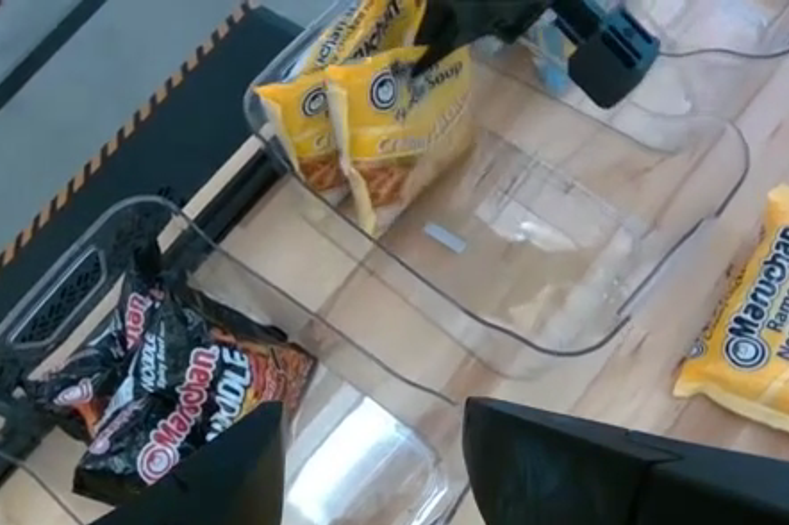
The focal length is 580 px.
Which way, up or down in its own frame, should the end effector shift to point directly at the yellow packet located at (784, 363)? down
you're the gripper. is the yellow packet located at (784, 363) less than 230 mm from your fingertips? no
